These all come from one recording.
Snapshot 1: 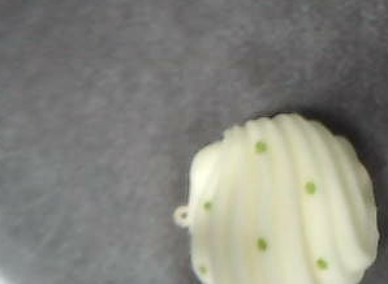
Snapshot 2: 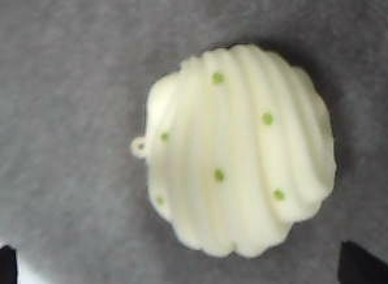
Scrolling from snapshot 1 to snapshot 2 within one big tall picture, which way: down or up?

down

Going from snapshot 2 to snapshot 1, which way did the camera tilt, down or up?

up

